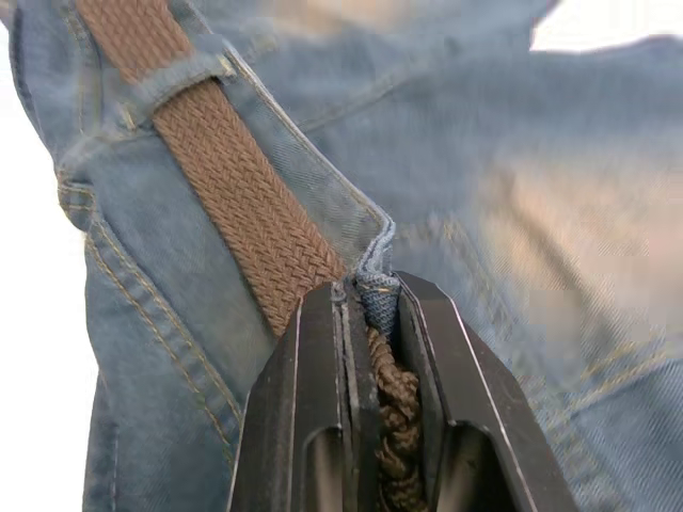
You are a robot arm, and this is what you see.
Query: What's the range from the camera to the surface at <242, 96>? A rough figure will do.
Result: 14 cm.
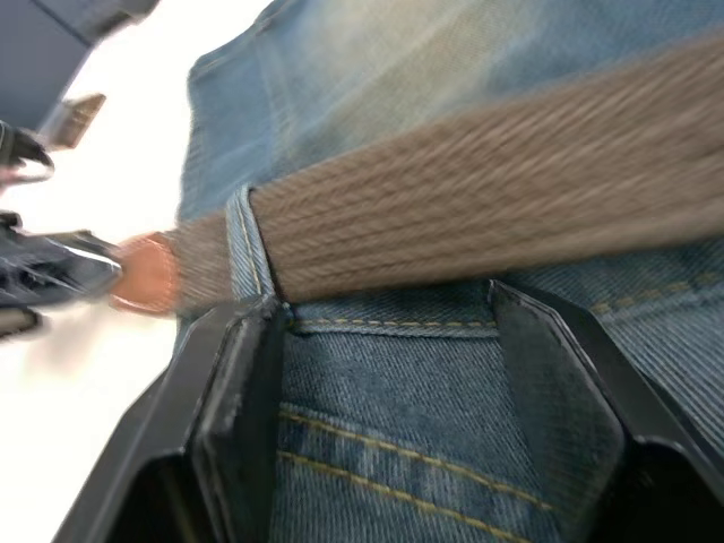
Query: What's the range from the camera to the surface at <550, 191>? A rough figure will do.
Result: 8 cm.
